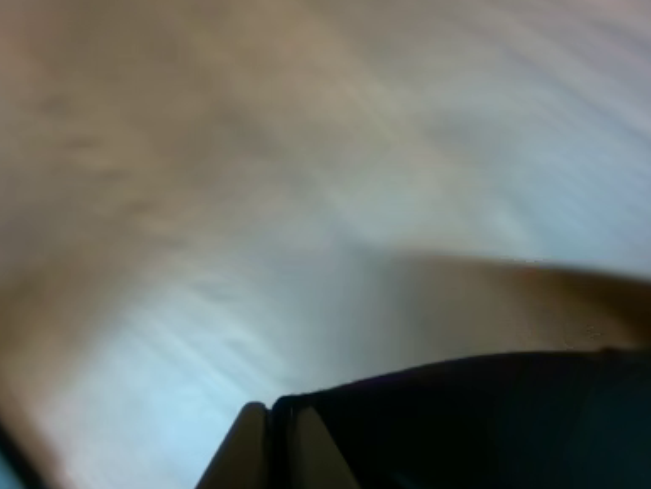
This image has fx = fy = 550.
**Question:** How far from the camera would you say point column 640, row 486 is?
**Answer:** roughly 0.311 m

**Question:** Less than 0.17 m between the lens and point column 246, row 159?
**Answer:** no

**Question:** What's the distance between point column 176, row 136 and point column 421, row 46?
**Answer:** roughly 0.162 m

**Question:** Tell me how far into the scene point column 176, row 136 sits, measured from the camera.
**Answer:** roughly 0.352 m

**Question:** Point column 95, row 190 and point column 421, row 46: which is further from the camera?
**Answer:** point column 95, row 190

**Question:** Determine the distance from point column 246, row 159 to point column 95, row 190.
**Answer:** roughly 0.113 m

